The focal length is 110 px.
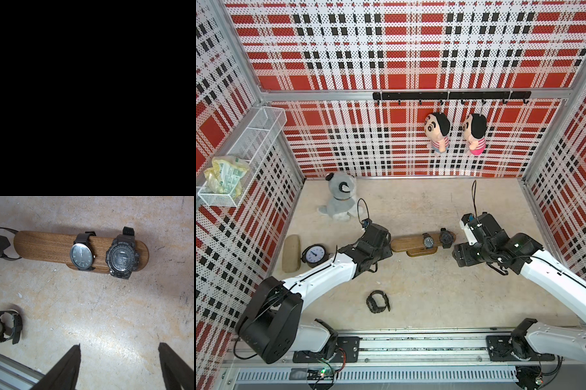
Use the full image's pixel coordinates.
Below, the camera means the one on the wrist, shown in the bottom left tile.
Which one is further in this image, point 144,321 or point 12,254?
point 12,254

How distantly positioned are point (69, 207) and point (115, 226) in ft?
0.457

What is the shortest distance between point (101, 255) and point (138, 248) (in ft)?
0.205

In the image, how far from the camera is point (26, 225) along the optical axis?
0.349m

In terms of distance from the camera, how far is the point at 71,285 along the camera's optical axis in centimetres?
29.7

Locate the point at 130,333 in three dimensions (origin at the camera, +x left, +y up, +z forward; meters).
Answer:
(-0.078, -0.089, 0.245)

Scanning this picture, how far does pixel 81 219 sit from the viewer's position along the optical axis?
0.297m

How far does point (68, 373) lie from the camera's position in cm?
8.1

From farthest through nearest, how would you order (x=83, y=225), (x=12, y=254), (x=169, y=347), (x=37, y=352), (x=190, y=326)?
(x=12, y=254), (x=37, y=352), (x=83, y=225), (x=190, y=326), (x=169, y=347)

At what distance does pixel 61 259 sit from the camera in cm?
21.7

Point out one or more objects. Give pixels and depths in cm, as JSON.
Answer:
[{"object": "analog watch", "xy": [81, 257], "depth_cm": 19.3}, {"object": "digital sport watch", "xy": [121, 259], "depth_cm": 16.4}]

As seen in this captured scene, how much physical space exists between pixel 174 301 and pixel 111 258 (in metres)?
0.173

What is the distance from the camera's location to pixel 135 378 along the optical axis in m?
0.237

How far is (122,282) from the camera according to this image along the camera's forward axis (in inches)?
10.06

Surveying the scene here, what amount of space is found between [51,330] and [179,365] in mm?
301

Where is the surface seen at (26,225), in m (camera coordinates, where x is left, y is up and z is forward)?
(0.191, 0.177, 0.349)

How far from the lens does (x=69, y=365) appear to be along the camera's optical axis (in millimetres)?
82

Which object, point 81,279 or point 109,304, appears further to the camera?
point 81,279
